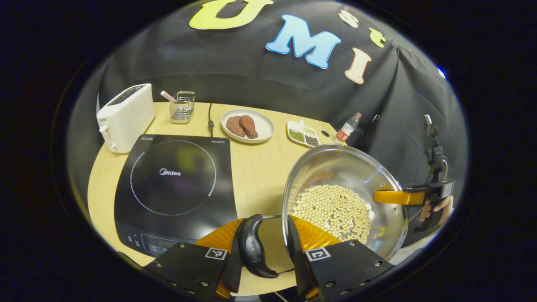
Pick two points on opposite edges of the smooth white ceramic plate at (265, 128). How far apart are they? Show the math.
Real size ≈ 22.2 cm
Edges: (220, 119), (274, 132)
Apparent size = √((274 - 220)² + (132 - 119)²) = 56 px
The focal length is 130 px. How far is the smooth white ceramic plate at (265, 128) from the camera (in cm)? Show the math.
Distance from the camera = focal length · real size / apparent size = 130 · 22.2 / 56 = 51.5 cm
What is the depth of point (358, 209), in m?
0.202
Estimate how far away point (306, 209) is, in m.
0.188
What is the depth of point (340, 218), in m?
0.183
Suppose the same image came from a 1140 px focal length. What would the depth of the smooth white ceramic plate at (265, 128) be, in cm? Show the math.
Distance from the camera = focal length · real size / apparent size = 1140 · 22.2 / 56 = 451.9 cm
